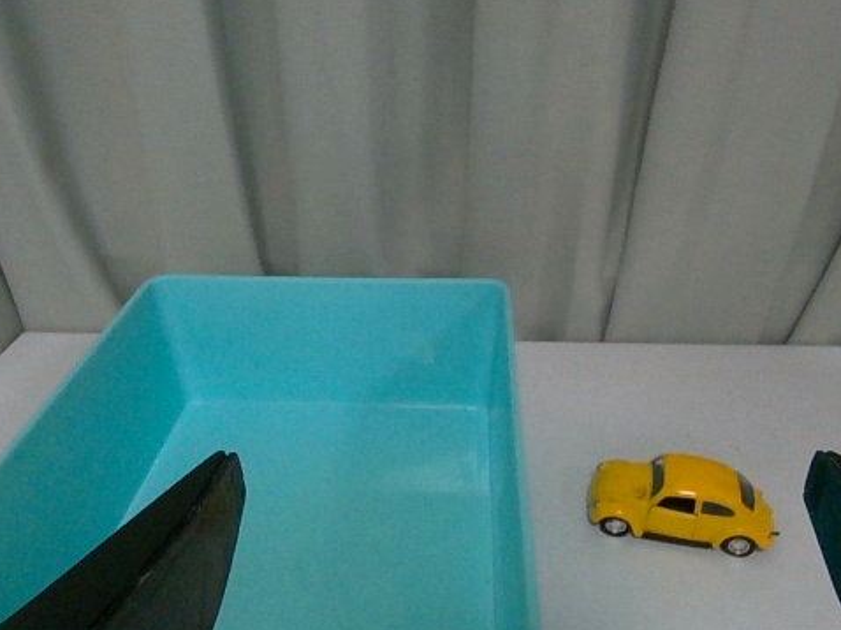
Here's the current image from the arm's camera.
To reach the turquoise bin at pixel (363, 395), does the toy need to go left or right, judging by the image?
Left.
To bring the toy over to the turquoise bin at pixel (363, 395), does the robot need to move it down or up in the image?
Up.
